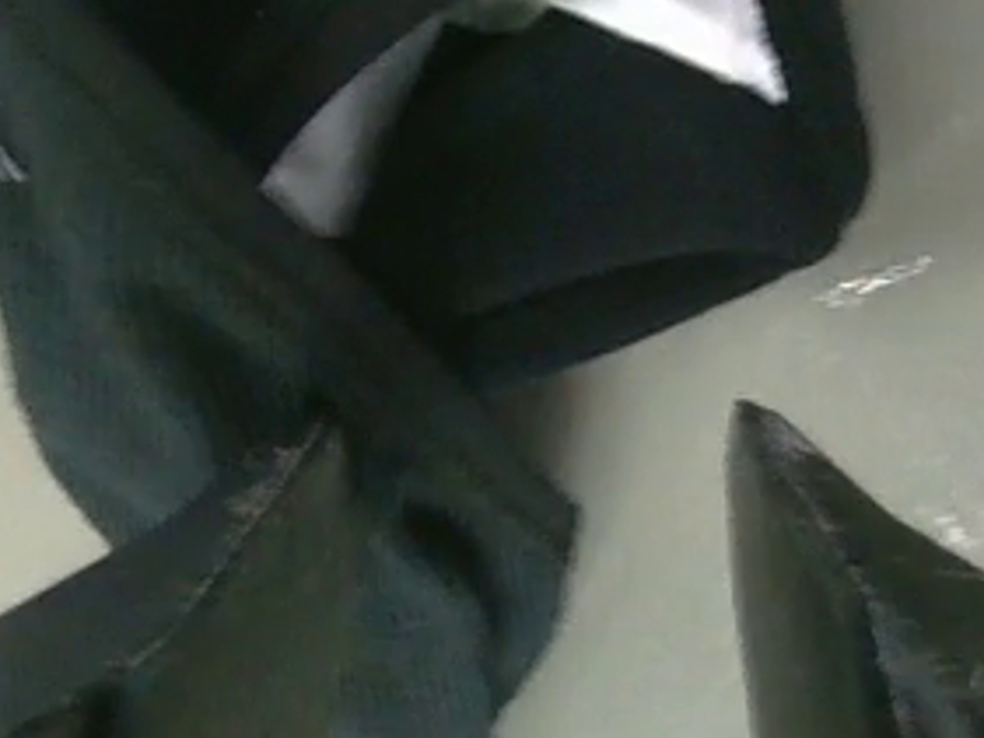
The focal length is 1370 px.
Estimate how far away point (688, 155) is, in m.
0.143
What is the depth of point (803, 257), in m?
0.149
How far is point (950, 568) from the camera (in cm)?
9.8
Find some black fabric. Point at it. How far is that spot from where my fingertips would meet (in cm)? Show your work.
Where the fingertips would meet: pixel (534, 444), depth: about 14.9 cm
Black fabric: pixel (572, 194), depth: about 14.6 cm
Ahead = object depth - fingertip depth = 14.6 - 14.9 = -0.3 cm
Right of the fingertips: about 0.4 cm
Down from the fingertips: about -2.7 cm
Distance = sqrt(ahead^2 + right^2 + down^2) = sqrt((-0.3)^2 + 0.4^2 + (-2.7)^2) = 2.7 cm
